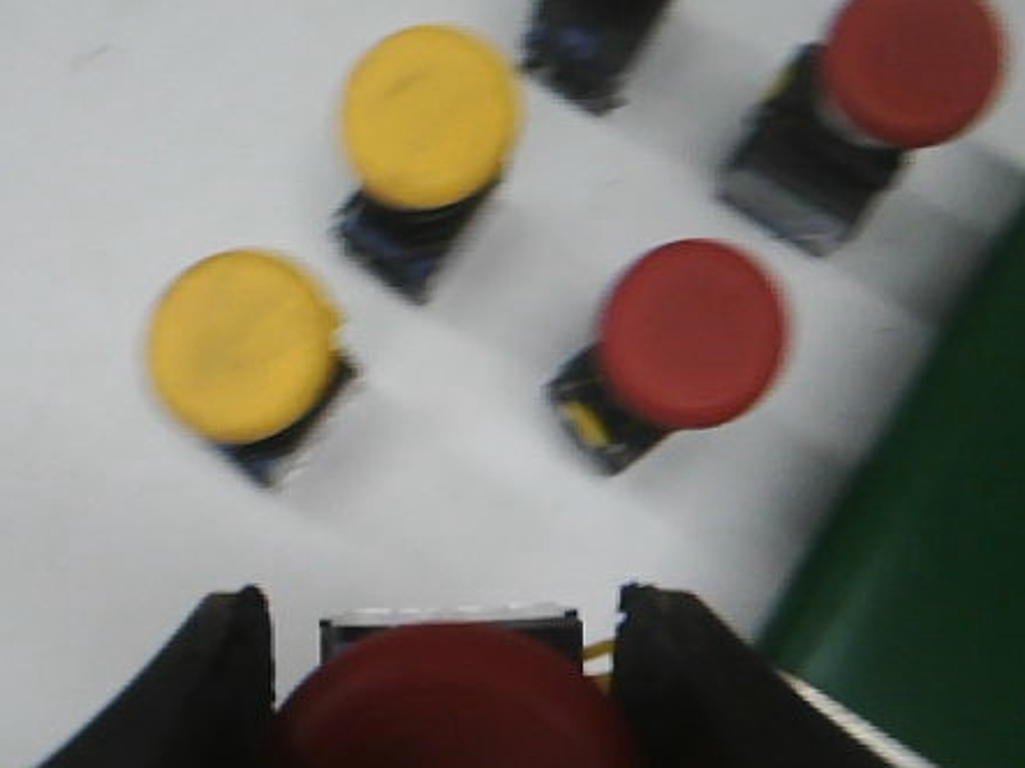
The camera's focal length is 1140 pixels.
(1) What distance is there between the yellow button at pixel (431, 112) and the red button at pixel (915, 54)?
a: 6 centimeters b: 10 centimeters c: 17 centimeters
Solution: b
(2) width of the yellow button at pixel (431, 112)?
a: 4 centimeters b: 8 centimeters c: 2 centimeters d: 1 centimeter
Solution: a
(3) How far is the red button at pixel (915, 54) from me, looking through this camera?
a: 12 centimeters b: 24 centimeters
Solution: b
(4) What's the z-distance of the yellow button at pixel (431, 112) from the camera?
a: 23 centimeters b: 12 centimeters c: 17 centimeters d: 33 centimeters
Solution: a
